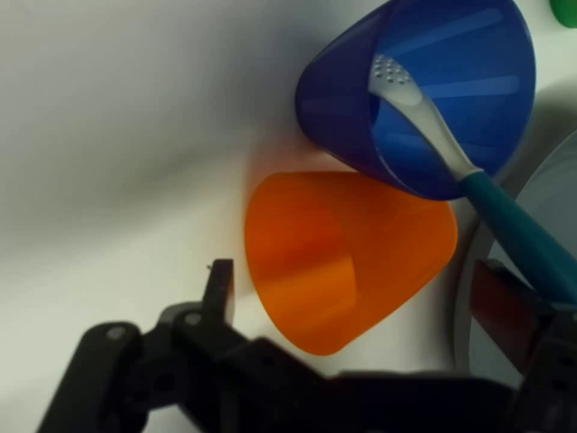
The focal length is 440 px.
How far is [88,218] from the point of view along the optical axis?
0.187m

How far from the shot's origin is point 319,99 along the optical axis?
0.606ft

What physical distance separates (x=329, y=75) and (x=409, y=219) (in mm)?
67

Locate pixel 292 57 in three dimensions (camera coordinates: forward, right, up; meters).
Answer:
(0.213, 0.002, 0.077)

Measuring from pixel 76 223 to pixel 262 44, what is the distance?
0.383ft

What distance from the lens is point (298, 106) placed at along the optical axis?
21.2 cm

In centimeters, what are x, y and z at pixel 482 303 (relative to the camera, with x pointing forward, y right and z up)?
(15.5, 6.6, -3.0)

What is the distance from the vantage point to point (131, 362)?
0.101 m

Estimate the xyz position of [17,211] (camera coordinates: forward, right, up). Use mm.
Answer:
(174, -111, 2)

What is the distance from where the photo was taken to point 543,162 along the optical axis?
26.2 centimetres

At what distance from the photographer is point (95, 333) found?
0.105 metres

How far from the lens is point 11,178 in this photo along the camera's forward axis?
171 mm

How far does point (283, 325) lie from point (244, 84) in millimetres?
116

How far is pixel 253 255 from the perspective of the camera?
0.725ft

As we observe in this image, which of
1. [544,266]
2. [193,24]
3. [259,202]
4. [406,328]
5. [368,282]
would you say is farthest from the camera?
[406,328]

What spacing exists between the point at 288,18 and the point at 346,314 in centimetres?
13.8

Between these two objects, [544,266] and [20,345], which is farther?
[20,345]

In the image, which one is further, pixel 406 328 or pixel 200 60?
pixel 406 328

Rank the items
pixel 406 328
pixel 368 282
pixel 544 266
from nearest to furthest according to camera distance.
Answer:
1. pixel 544 266
2. pixel 368 282
3. pixel 406 328

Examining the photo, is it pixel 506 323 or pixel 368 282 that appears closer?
pixel 506 323

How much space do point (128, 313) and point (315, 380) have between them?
141 mm

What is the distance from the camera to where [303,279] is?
0.208m

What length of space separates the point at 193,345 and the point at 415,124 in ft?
0.398
